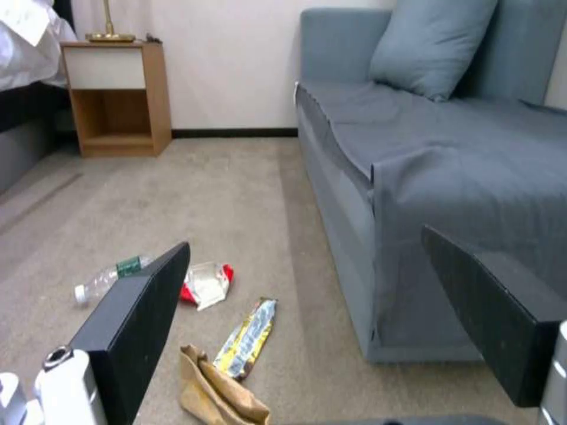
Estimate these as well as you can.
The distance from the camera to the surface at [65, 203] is 44.2 inches.
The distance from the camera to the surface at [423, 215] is 15.9 inches.
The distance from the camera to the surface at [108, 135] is 65.0 inches.
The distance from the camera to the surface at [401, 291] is 16.9 inches.
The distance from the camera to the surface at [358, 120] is 29.7 inches.
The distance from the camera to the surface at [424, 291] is 16.9 inches.
